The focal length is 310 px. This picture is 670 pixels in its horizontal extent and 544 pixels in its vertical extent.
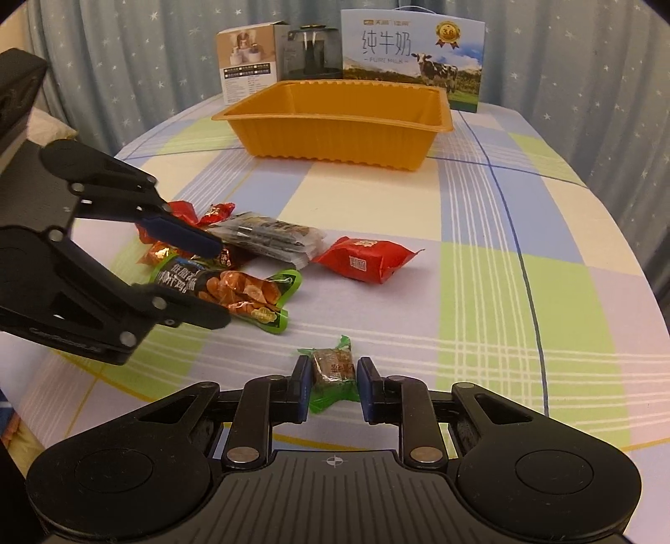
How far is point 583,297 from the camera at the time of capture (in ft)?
0.651

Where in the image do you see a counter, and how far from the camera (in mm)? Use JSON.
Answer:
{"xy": [481, 218], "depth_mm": 270}

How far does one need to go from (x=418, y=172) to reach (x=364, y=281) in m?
0.188

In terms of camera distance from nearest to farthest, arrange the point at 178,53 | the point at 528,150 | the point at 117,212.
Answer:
the point at 117,212 < the point at 528,150 < the point at 178,53

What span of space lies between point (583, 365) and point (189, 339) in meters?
0.271

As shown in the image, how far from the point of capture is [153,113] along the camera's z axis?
0.863 meters

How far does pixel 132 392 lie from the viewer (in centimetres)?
16.5

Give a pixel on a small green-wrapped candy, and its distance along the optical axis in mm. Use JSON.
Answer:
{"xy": [332, 368], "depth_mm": 140}

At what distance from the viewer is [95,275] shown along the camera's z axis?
0.106 metres

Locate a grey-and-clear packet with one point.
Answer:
(268, 238)

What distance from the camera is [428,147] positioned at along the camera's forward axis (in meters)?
0.288

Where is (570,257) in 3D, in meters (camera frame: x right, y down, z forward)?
(0.219, -0.030, 0.230)

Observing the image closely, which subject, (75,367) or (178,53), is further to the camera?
(178,53)

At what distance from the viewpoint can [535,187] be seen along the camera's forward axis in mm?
312

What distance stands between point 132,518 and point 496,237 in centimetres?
29.3

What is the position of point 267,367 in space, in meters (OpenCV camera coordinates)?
(-0.040, 0.046, 0.178)

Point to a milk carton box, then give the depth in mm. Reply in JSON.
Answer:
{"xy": [413, 55], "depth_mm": 456}

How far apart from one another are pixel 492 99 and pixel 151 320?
0.852 meters

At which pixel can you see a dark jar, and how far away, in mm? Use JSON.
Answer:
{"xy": [312, 52], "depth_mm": 488}

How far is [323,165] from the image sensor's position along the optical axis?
0.347 m

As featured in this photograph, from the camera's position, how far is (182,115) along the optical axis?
1.914ft

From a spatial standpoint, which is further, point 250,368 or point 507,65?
point 507,65

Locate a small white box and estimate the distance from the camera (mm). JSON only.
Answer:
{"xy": [247, 62], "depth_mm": 516}
